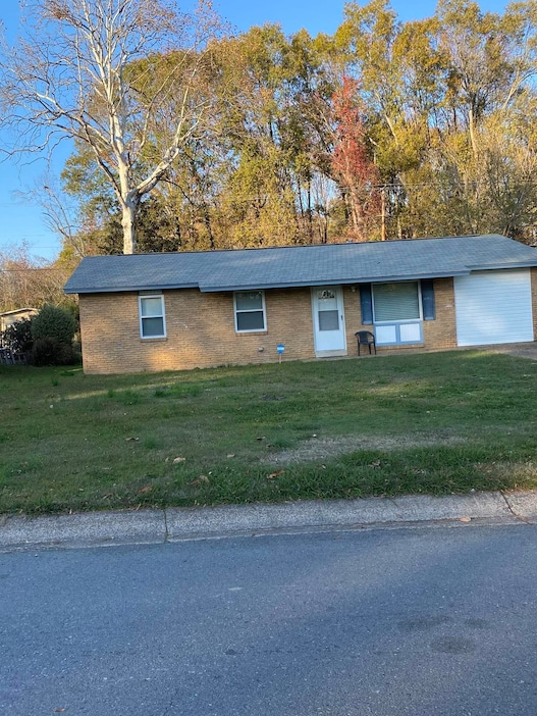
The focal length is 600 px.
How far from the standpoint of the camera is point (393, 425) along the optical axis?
306 inches

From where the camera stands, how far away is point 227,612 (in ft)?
11.7

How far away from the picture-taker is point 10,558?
14.7 feet

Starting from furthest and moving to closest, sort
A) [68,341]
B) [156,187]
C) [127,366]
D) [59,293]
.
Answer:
1. [59,293]
2. [156,187]
3. [68,341]
4. [127,366]

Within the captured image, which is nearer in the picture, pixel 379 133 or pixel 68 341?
pixel 68 341

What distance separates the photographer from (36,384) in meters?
15.4

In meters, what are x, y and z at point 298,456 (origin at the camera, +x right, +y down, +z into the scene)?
(0.31, 1.04, 6.46)

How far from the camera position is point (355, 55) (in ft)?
116

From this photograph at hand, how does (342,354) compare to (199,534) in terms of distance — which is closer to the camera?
(199,534)

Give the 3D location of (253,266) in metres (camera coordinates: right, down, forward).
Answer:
(-0.50, -2.95, 19.33)

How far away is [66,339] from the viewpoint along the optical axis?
912 inches

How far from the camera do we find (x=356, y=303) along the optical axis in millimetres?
18441

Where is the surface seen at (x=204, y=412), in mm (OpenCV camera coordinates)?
(-1013, 855, 9461)

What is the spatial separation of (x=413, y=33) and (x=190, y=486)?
36.6m

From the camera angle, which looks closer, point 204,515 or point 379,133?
point 204,515

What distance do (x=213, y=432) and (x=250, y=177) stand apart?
1115 inches

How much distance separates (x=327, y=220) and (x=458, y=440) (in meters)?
30.3

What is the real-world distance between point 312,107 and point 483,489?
111 ft

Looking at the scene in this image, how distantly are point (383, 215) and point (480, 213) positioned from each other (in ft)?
23.1

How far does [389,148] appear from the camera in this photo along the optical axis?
33859mm

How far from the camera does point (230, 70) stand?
30480 mm

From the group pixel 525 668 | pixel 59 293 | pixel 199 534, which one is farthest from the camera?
pixel 59 293

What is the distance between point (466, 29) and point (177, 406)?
33.4 metres
